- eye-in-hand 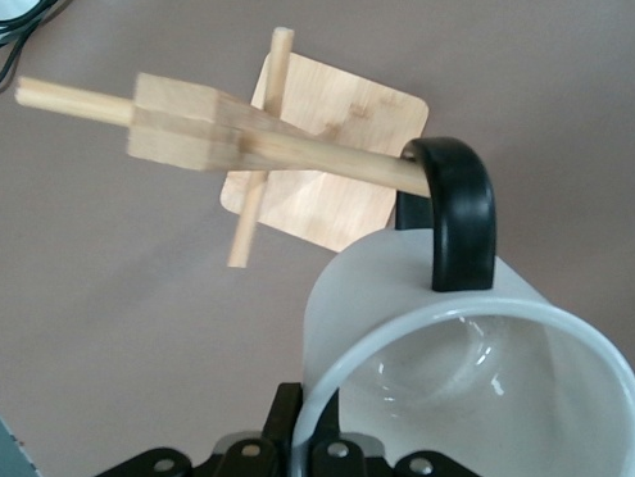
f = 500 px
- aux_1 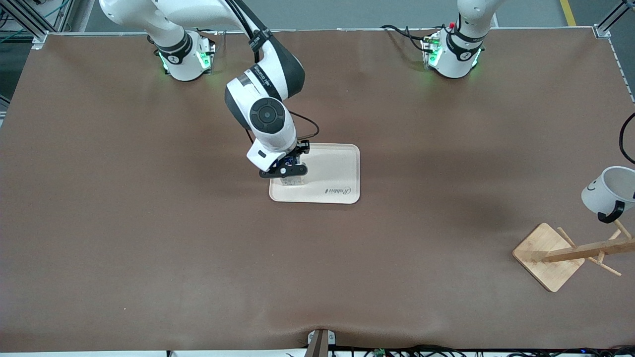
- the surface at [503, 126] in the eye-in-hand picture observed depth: 45.9 cm.
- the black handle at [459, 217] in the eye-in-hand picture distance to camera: 12.4 cm.
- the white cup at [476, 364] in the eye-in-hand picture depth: 21.1 cm.
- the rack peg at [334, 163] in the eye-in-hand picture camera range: 16.9 cm.
